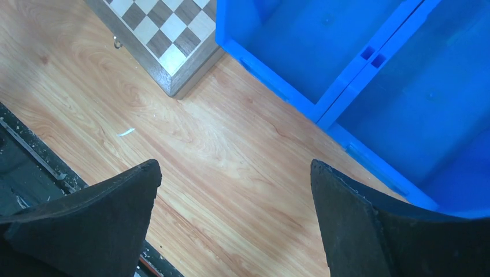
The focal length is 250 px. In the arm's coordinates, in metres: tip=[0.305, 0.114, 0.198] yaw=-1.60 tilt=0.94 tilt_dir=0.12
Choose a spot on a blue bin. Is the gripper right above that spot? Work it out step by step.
Blue bin: at (323, 46)
Where the gripper would land: (268, 157)
Gap right in the picture: about 0.074 m
Gap up in the picture: about 0.142 m
Picture right, in the arm's axes = (cos(yaw), sin(yaw)) = (cos(-1.60), sin(-1.60)) = (-0.029, -1.000)
Picture up, in the arm's axes = (-sin(yaw), cos(yaw)) = (1.000, -0.029)
Move = gap right * picture right + gap up * picture up = 0.074 * (-0.029, -1.000) + 0.142 * (1.000, -0.029) = (0.140, -0.078) m
Target = tip + move = (0.305, 0.114) + (0.140, -0.078) = (0.445, 0.036) m
Length of the move = sqrt(0.140^2 + (-0.078)^2) = 0.160 m
Lined up (within 0.02 m)? 0.160 >= 0.02, so no
